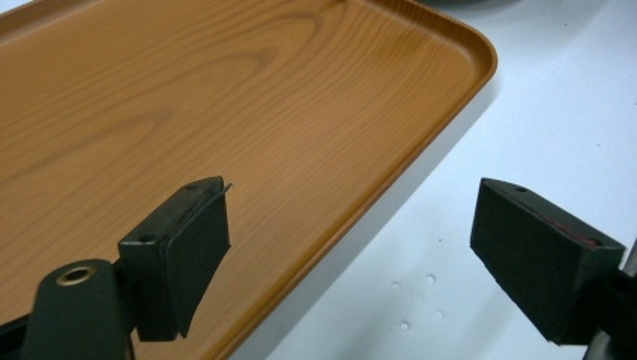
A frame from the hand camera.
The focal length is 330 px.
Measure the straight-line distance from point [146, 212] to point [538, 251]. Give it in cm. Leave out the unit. 15.2
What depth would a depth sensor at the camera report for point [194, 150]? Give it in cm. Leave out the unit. 16.9
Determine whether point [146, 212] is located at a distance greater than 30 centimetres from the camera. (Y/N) N
